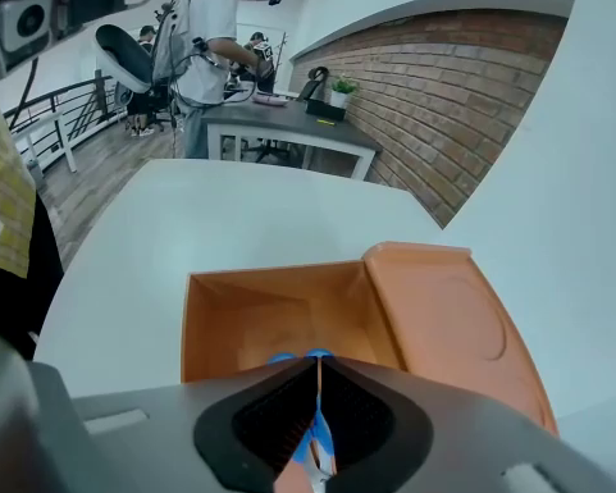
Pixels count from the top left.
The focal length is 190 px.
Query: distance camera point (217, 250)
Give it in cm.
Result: Roughly 21.0 centimeters.
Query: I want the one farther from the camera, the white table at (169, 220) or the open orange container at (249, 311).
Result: The white table is the farther one.
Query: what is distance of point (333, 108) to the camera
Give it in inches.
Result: Approximately 41.6 inches.
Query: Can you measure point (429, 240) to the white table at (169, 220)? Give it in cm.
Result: Looks like 43.5 centimeters.
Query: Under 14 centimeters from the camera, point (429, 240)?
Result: no
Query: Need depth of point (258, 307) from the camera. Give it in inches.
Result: Its depth is about 6.6 inches.
